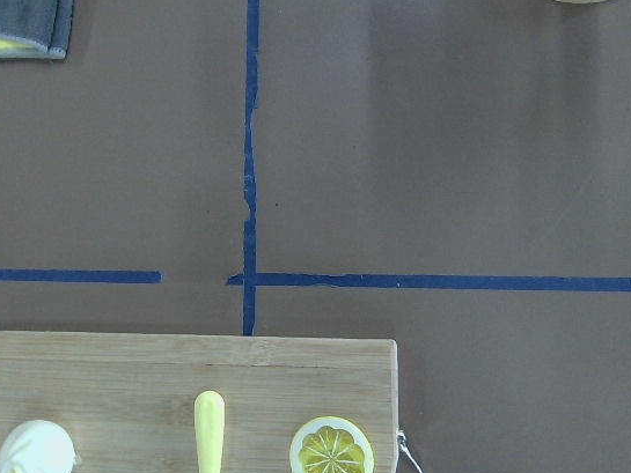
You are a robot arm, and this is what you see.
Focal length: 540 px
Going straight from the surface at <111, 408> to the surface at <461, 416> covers 10.3 inches.
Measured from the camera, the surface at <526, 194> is 15.2 inches away.
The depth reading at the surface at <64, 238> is 17.1 inches.
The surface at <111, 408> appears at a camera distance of 16.2 inches.
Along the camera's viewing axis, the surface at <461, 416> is 15.5 inches out.
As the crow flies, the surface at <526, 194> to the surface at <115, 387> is 13.4 inches.
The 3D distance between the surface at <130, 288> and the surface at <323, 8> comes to 10.5 inches.
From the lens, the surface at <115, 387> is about 16.2 inches away.
